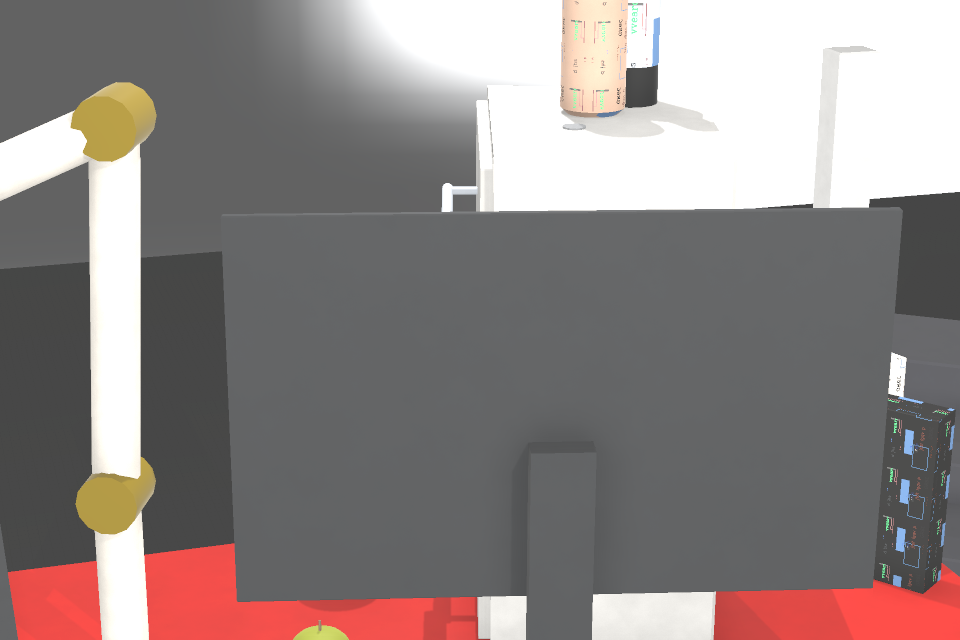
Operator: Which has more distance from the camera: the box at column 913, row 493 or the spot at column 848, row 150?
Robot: It's the spot at column 848, row 150.
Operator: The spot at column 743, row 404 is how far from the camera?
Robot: 1.55 m from the camera.
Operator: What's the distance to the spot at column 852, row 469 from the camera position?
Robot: 1.57 m or so.
